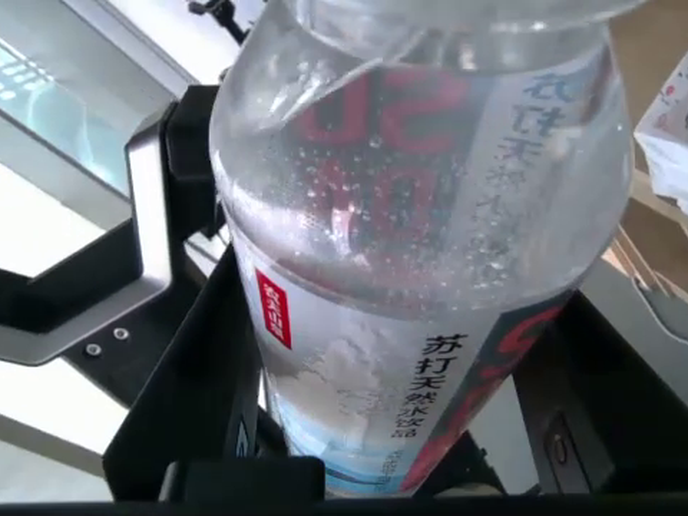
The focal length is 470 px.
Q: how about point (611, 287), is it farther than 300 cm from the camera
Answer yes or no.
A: no
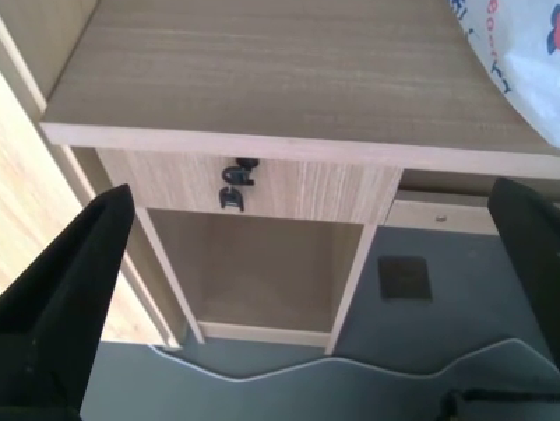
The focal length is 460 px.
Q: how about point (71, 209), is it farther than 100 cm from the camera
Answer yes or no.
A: no
